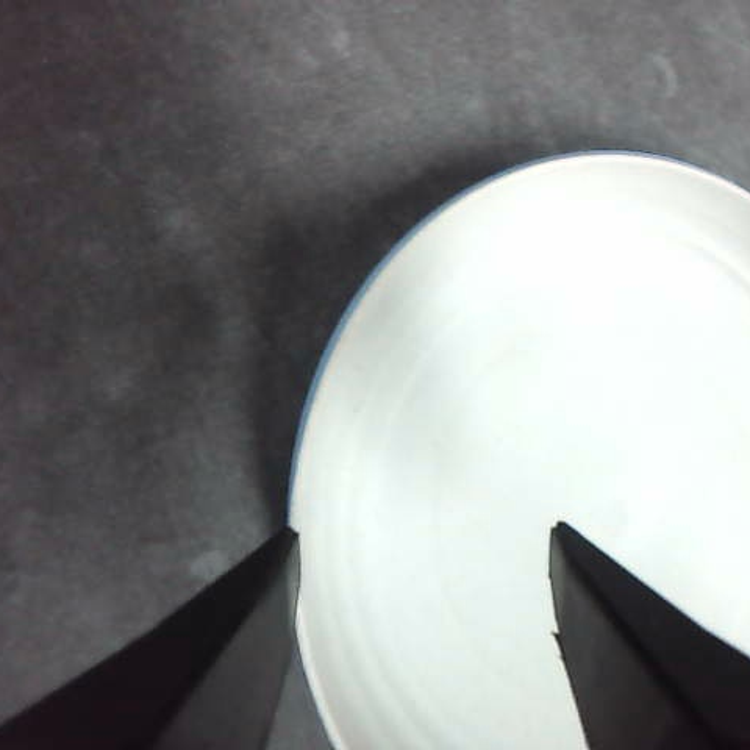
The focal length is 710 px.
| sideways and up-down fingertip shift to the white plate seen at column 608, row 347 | Right: 5.7 cm, then up: 0.0 cm. |
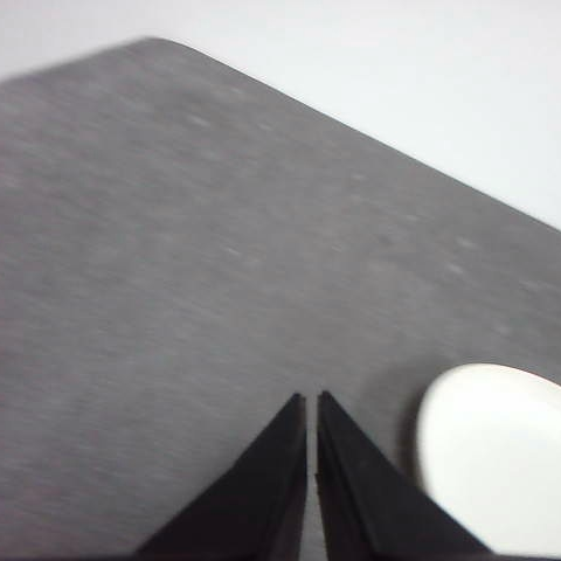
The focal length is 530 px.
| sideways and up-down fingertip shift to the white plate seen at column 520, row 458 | Right: 12.4 cm, then down: 14.1 cm. |
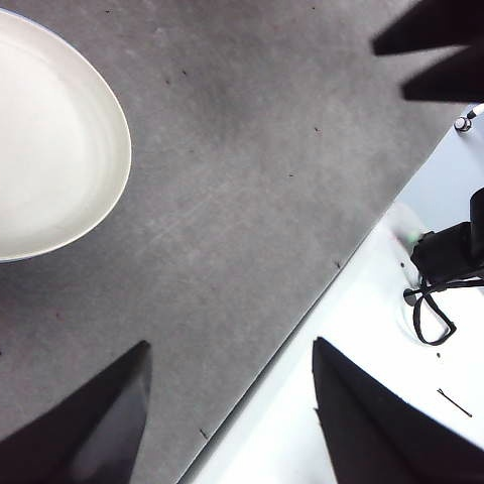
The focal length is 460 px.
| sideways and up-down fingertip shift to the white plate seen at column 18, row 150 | Left: 15.6 cm, then up: 1.7 cm. |
